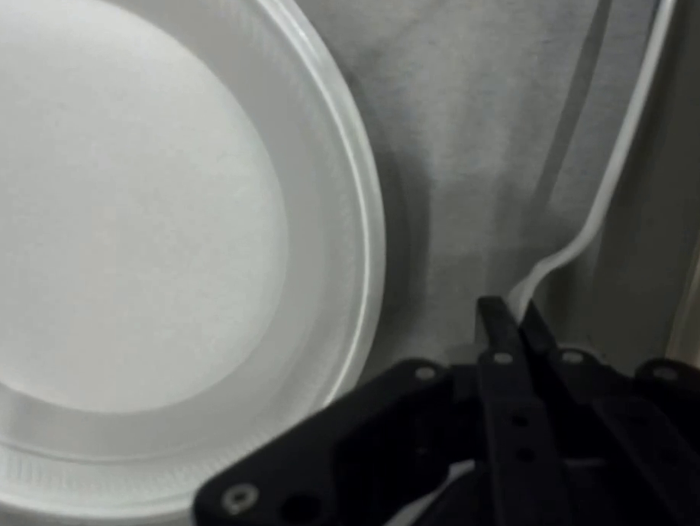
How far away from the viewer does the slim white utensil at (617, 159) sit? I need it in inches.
7.0in
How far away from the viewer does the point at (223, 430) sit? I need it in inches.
8.4in
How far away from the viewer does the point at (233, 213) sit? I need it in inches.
7.7in
